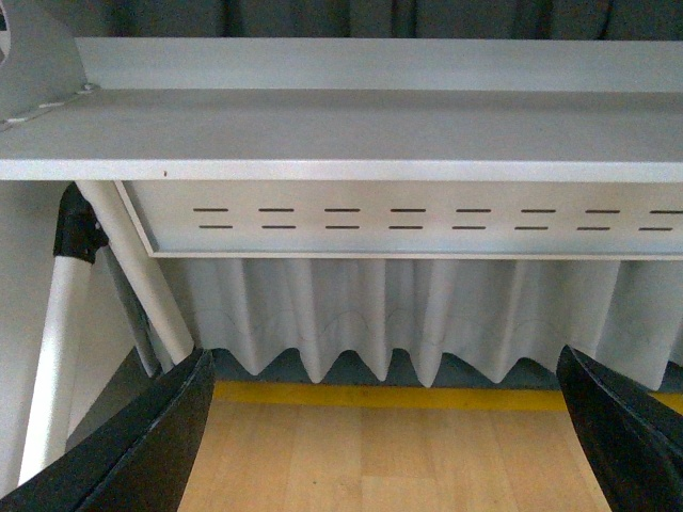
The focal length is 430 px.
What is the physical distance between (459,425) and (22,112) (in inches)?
30.19

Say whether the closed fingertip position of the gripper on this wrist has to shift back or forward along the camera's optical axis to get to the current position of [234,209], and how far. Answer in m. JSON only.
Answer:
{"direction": "forward", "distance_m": 0.437}

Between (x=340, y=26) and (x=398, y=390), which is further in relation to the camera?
(x=398, y=390)

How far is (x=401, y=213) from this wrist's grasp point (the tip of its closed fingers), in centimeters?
45.7

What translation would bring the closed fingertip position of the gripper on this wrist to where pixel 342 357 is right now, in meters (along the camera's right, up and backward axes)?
(-0.007, -0.166, -0.733)

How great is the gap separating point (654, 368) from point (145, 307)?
80.9cm

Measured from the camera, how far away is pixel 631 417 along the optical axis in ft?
0.248

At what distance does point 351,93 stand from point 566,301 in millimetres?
475

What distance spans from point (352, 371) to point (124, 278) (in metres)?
0.441

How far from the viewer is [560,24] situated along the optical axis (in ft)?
1.739

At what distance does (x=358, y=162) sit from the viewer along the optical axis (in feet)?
1.153

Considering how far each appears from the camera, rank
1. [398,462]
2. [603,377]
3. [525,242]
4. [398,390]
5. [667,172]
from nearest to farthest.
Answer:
[603,377], [667,172], [525,242], [398,462], [398,390]

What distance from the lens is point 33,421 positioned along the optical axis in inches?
16.97

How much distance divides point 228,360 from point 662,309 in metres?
0.750

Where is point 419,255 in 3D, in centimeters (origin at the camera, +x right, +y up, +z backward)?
(10.9, 0.9, -59.2)

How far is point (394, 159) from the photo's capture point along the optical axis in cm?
35.2

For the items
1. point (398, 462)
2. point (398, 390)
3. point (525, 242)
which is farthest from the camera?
point (398, 390)

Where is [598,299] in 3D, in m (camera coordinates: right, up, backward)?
(0.399, -0.057, -0.656)

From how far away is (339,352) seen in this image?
2.600ft

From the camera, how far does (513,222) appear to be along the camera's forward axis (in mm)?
550

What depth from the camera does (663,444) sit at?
6.9 cm

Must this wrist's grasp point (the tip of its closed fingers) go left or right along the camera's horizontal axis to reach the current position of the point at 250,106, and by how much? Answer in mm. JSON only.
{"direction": "left", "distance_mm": 114}

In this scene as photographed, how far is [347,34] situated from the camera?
547mm

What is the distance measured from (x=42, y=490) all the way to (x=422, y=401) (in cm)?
80.1

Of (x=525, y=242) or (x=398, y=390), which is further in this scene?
(x=398, y=390)

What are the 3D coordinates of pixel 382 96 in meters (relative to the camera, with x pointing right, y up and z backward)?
(0.051, 0.204, -0.522)

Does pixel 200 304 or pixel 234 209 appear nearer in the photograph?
pixel 234 209
